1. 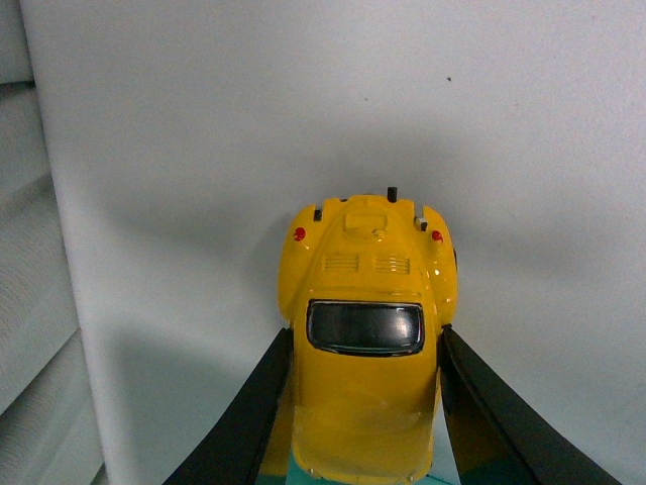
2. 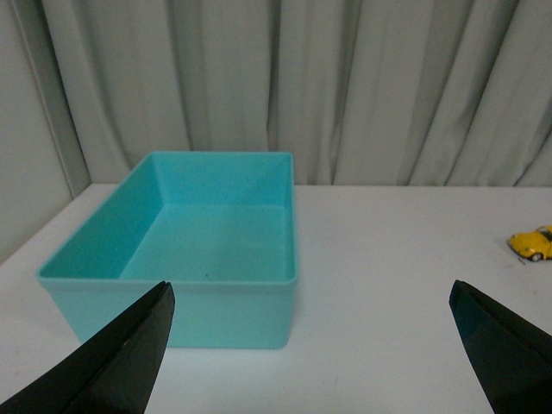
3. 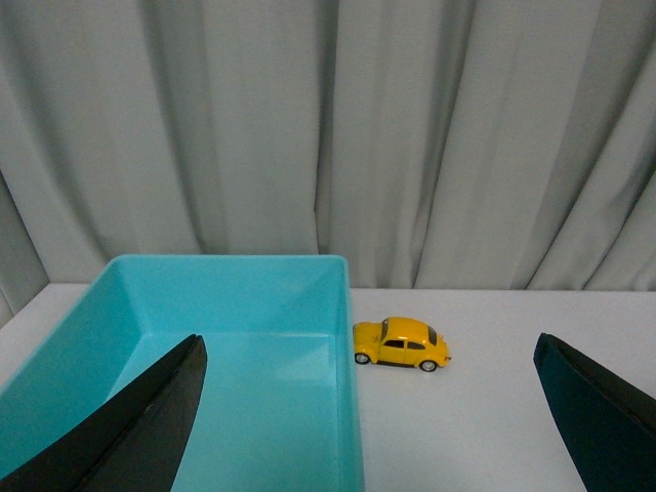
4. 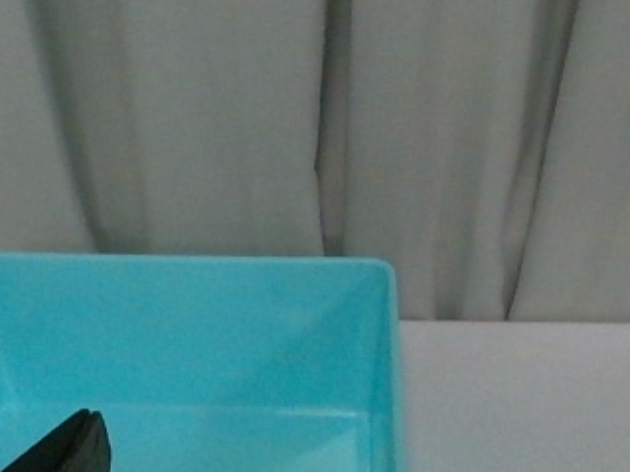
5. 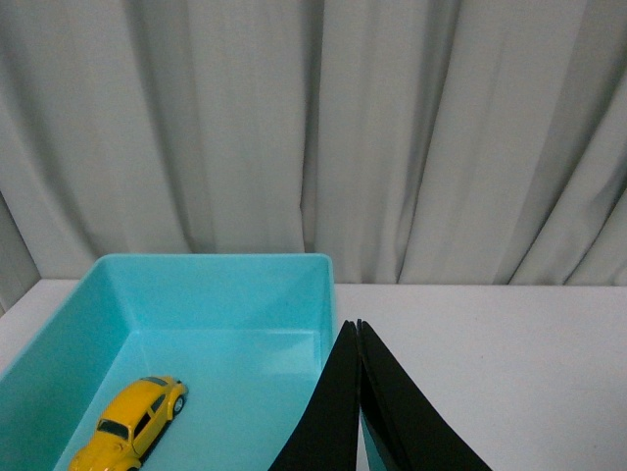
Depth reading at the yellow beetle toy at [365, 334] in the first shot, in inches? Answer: Approximately 3.4 inches.
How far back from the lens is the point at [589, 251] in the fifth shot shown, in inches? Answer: Approximately 19.4 inches.
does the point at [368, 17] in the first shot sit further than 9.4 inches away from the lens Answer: No.
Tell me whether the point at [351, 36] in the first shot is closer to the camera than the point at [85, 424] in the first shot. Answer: Yes.
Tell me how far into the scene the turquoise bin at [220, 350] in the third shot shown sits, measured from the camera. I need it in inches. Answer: Approximately 17.6 inches.
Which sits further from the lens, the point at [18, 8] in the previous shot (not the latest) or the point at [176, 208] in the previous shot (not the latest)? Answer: The point at [176, 208] in the previous shot (not the latest).
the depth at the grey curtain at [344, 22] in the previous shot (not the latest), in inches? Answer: Approximately 16.9 inches.
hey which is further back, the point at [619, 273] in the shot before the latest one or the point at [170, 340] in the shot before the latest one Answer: The point at [619, 273] in the shot before the latest one.
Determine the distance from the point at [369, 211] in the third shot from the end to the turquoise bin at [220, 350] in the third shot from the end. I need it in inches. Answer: Approximately 9.0 inches.
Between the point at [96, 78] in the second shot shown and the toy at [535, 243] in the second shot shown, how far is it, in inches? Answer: Approximately 28.6 inches.
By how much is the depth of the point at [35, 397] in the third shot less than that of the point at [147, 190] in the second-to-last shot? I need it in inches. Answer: 7.4 inches.
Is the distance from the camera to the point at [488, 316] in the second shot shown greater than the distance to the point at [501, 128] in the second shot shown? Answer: No.
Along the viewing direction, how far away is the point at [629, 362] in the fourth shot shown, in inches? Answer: Approximately 19.7 inches.
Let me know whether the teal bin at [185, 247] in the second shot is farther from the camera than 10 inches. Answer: Yes.
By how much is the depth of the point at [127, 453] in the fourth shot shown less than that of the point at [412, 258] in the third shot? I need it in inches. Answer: 3.3 inches.
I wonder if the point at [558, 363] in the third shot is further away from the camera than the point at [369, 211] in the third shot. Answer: No.
